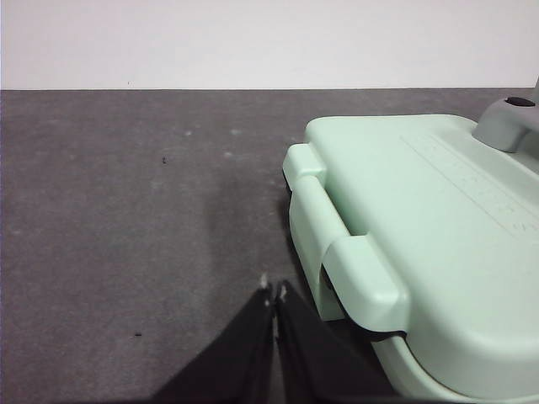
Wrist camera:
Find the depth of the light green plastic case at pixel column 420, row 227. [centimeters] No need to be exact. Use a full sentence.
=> Seen from the camera, the light green plastic case at pixel column 420, row 227 lies at a depth of 21 centimetres.
